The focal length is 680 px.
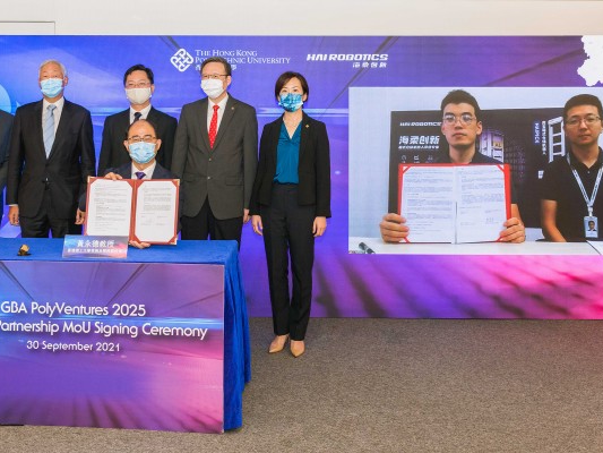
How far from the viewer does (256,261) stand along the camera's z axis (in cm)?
484

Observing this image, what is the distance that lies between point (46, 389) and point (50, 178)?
1.57 meters

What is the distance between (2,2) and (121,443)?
3.80m

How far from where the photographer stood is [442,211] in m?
4.80

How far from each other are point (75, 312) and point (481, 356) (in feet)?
7.68

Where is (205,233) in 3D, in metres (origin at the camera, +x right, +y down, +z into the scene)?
(-0.56, 0.04, 3.90)

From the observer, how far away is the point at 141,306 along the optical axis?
2.67m

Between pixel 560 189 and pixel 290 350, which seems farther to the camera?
pixel 560 189

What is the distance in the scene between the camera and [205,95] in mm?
4681

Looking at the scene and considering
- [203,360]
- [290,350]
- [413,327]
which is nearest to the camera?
[203,360]

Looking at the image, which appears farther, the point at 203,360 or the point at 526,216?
the point at 526,216

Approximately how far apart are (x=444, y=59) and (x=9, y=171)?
2986 mm

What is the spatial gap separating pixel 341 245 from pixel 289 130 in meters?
1.27

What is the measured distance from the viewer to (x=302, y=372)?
140 inches

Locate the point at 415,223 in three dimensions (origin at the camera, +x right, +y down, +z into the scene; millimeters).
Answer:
(803, -20, 4809)

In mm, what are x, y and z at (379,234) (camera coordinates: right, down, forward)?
(553, 60, 4838)

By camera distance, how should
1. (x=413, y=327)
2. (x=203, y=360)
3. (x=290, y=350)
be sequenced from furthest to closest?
(x=413, y=327) > (x=290, y=350) > (x=203, y=360)

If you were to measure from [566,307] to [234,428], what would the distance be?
3.04 meters

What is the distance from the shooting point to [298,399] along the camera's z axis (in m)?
3.13

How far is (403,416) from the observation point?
2953 millimetres

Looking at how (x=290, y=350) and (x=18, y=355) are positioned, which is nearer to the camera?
(x=18, y=355)

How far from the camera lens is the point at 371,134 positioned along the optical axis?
4.82 m

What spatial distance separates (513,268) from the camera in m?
4.86
